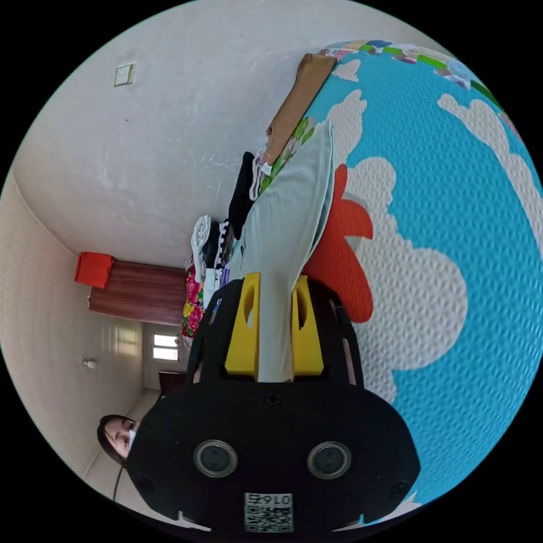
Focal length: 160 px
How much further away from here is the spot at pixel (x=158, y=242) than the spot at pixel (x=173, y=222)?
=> 0.29 metres more distance.
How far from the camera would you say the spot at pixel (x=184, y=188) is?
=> I'd say 0.99 metres.
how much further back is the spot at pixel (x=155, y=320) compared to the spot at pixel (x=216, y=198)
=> 0.74 metres, approximately.
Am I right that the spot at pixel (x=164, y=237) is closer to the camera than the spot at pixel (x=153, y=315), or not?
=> yes
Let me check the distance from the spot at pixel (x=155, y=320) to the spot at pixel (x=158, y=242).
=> My estimate is 1.11 metres.
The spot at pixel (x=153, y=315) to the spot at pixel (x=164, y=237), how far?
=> Close to 1.17 metres.
